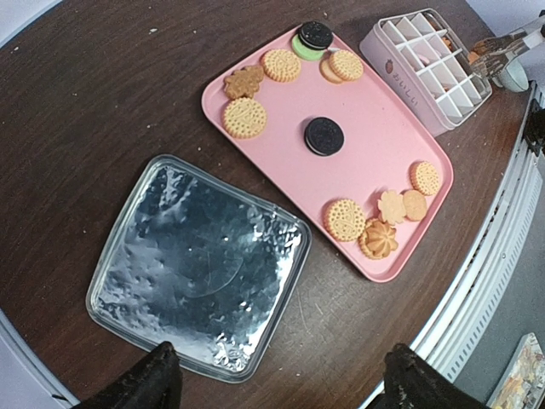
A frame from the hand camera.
Query: Identify the one nearer the gripper fingertips: the tan cookie located at <244, 115> or the square foil tray located at <199, 267>. Answer in a sentence.
Result: That's the square foil tray.
Query: Tell me the along-axis distance from the gripper's tips to the pink tray located at <387, 140>. Give it in meters. Tell me briefly.
Result: 0.296 m along the approach axis.
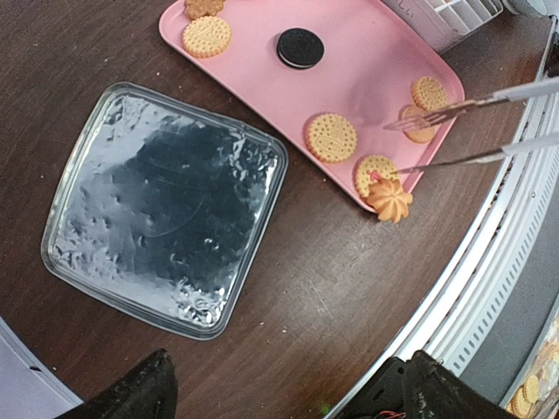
Query: Identify the one nearer the gripper fingertips: the crinkled silver tray located at <166, 196> or the pink tray located at <368, 70>. Answer in a sentence.
Result: That's the crinkled silver tray.
Query: Tell me the along-axis distance from the gripper's tips to the black sandwich cookie located at <300, 47>. Give it in meters. Tell me briefly.
Result: 0.235 m along the approach axis.
